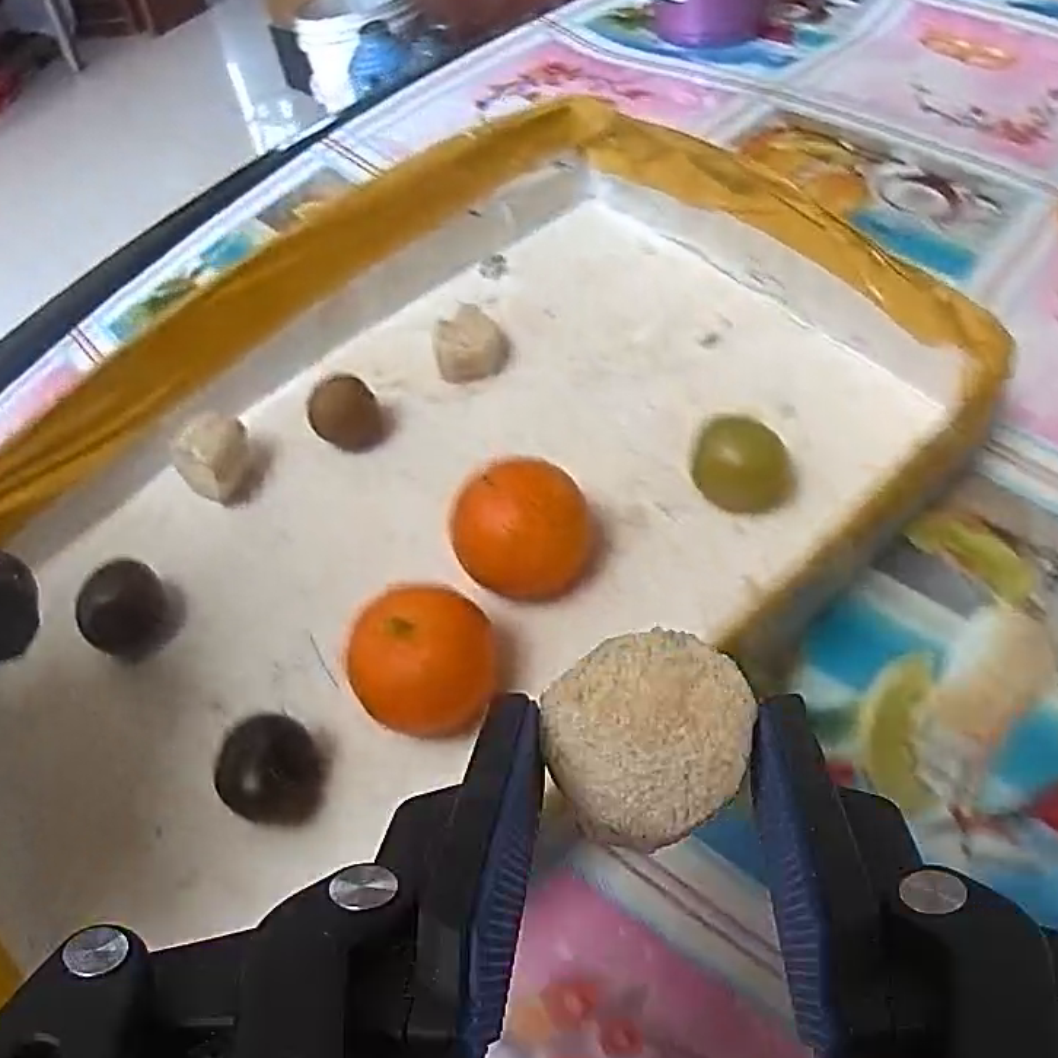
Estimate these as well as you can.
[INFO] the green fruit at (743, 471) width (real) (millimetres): 25
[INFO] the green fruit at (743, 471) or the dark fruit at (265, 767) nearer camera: dark fruit
